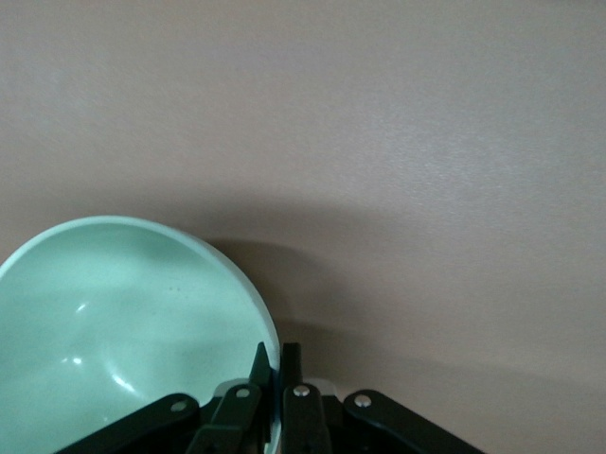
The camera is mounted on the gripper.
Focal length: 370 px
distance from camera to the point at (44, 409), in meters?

0.163 meters

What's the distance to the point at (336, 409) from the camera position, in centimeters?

11.5 centimeters

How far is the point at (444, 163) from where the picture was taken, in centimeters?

17.1 centimeters

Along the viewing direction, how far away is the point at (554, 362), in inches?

6.9 inches

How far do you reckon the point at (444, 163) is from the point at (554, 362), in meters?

0.110 meters

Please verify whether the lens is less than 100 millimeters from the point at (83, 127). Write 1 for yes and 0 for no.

0

